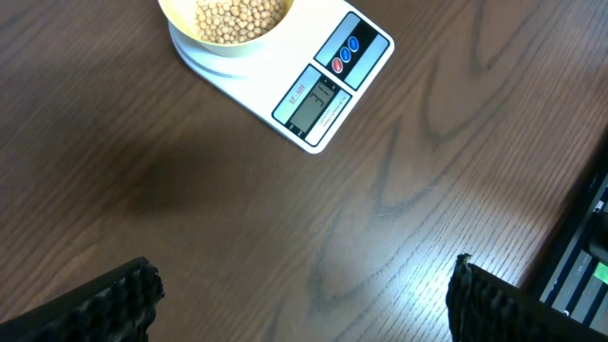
Query: Measure how far the scale at (366, 43) is from the gripper's fingertips.
Result: My estimate: 28.8 cm.
Query: What distance is the display at (313, 103) from the robot's fingertips?
Result: I'd put it at 23.9 cm.
